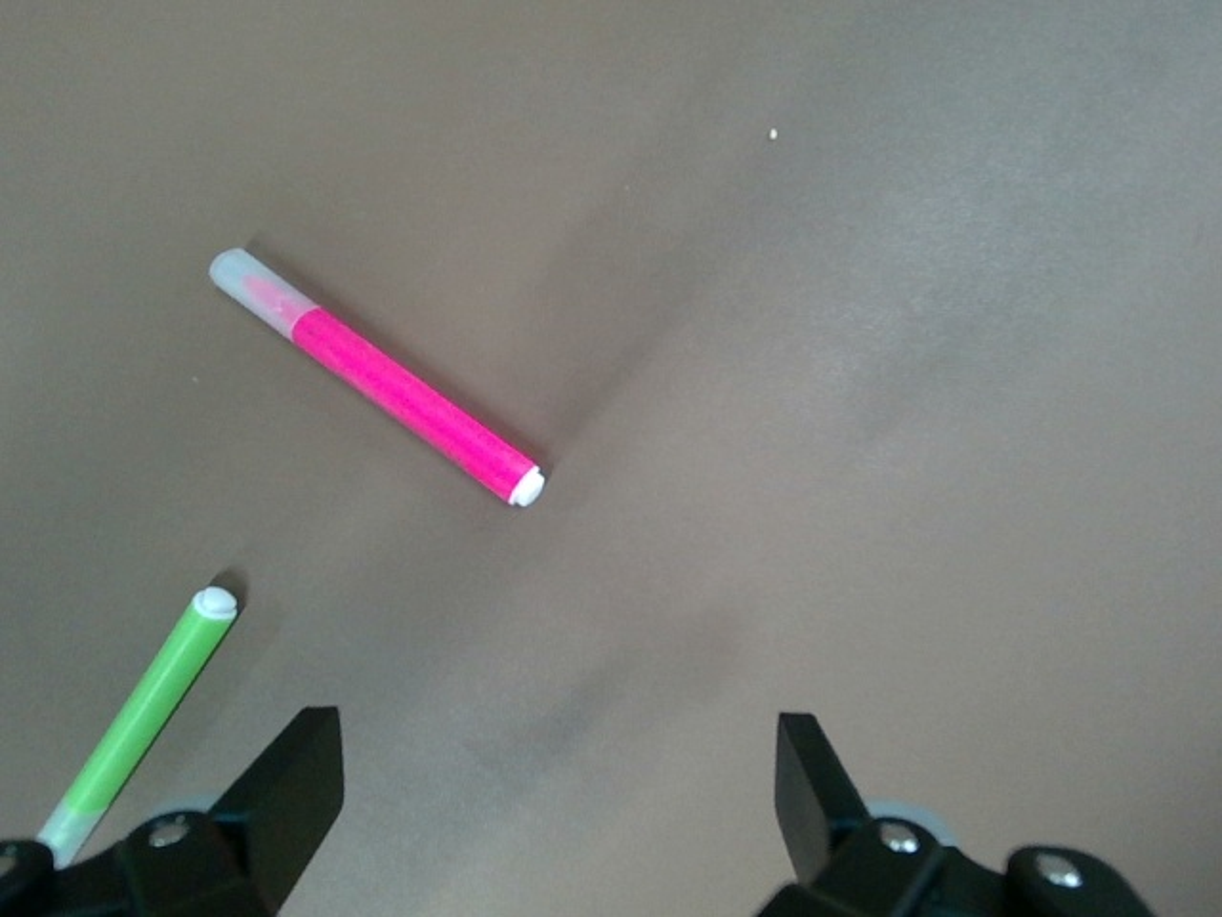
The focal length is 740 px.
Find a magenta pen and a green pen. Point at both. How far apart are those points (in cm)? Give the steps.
Magenta pen: at (384, 384), depth ≈ 24.4 cm
Green pen: at (146, 715), depth ≈ 26.7 cm
Gap across the image ≈ 15.1 cm
Depth gap = 26.7 - 24.4 = 2.3 cm
Distance = sqrt(gap across the image^2 + depth gap^2) = sqrt(15.1^2 + 2.3^2) = 15.3 cm
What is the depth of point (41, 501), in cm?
27.1
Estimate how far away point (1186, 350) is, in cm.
22.8
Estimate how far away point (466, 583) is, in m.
0.258
